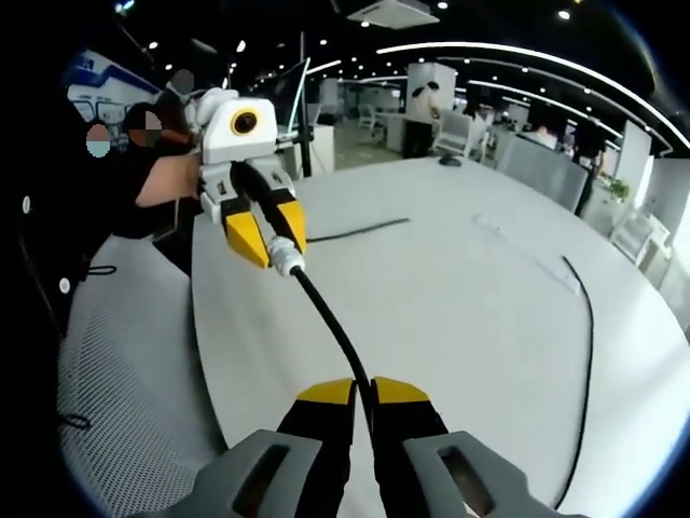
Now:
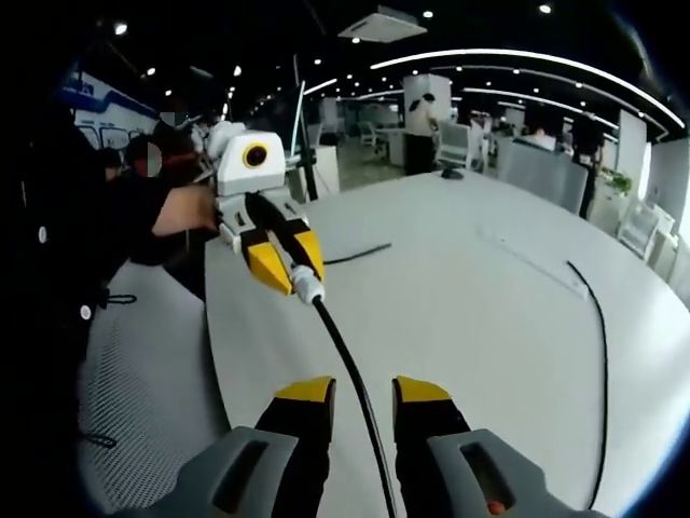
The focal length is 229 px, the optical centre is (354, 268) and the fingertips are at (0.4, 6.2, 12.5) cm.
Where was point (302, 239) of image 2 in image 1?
[285, 209]
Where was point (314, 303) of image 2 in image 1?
[295, 274]
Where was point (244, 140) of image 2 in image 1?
[233, 106]
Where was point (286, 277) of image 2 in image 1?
[263, 249]
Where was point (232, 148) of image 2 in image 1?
[220, 113]
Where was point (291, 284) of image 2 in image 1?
[268, 256]
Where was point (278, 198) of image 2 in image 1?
[266, 167]
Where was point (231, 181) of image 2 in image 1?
[217, 149]
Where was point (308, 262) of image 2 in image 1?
[290, 234]
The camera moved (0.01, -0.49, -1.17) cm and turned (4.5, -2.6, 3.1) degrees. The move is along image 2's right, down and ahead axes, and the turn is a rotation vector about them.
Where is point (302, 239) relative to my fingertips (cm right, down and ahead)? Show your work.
In image 1: (285, 209)
Lens distortion: small
With the camera's turn undone = (285, 209) rotated by (-4.5, 2.6, -3.1) degrees = (295, 232)
Shift in x = 295 - 302 = -7 px, too small to triangulate
Estimated depth ≈ 19.4 cm
Right of the camera = (x - centre x) × depth / focal length = (302 - 354) × 19.4 / 229 = -4.4 cm
Down from the camera = (y - centre y) × depth / focal length = (239 - 268) × 19.4 / 229 = -2.5 cm
From the fingertips = (right, down, depth) - fingertips = (-4.4, -2.5, 19.4) - (0.4, 6.2, 12.5) = (-4.8, -8.7, 6.9) cm
If I closed now, would that point be between the fingertips? no
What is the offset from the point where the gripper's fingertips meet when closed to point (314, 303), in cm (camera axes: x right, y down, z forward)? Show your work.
In image 1: (295, 274)
Lens distortion: small
With the camera's turn undone = (295, 274) rotated by (-4.5, 2.6, -3.1) degrees = (307, 295)
Shift in y = 295 - 303 = -8 px, too small to triangulate
Estimated depth ≈ 15.7 cm
Right of the camera = (x - centre x) × depth / focal length = (314 - 354) × 15.7 / 229 = -2.7 cm
Down from the camera = (y - centre y) × depth / focal length = (303 - 268) × 15.7 / 229 = 2.4 cm
From the fingertips = (right, down, depth) - fingertips = (-2.7, 2.4, 15.7) - (0.4, 6.2, 12.5) = (-3.1, -3.8, 3.2) cm
If I closed now, would that point be between the fingertips? no
